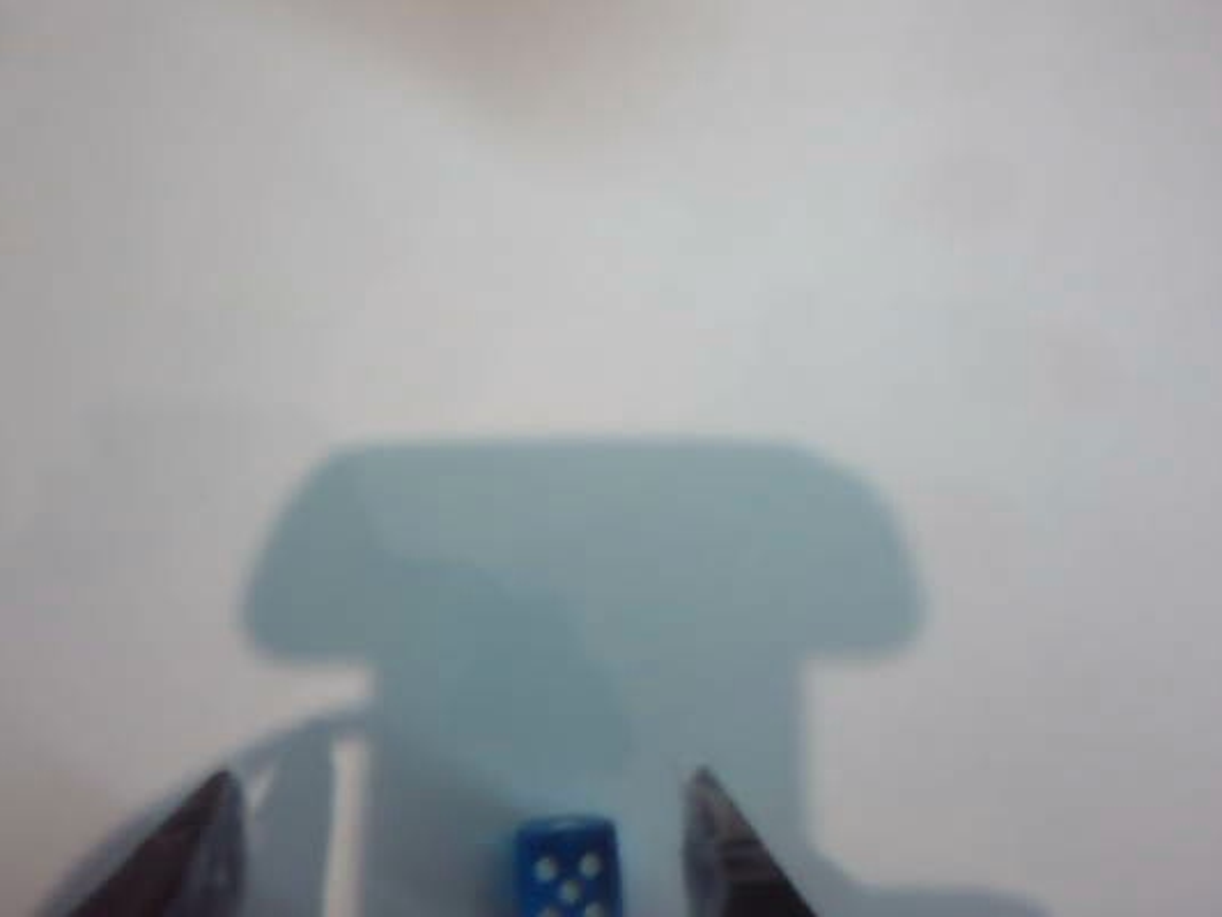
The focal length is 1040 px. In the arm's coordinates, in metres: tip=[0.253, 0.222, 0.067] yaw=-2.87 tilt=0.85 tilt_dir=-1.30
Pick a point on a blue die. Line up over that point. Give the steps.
Blue die: pixel (566, 860)
Spot straight below the gripper: (490, 747)
Offset right in the picture ≈ 0.009 m
Offset up in the picture ≈ -0.011 m
Picture right, in the arm's axes = (cos(yaw), sin(yaw)) = (cos(-2.87), sin(-2.87)) = (-0.963, -0.268)
Picture up, in the arm's axes = (-sin(yaw), cos(yaw)) = (0.268, -0.963)
Move = offset right * picture right + offset up * picture up = 0.009 * (-0.963, -0.268) + (-0.011) * (0.268, -0.963) = (-0.012, 0.008) m
Goal = tip + move = (0.253, 0.222) + (-0.012, 0.008) = (0.241, 0.230) m
Distance to move = sqrt((-0.012)^2 + 0.008^2) = 0.014 m
Already lined up (within 0.02 m)? 0.014 < 0.02, so yes
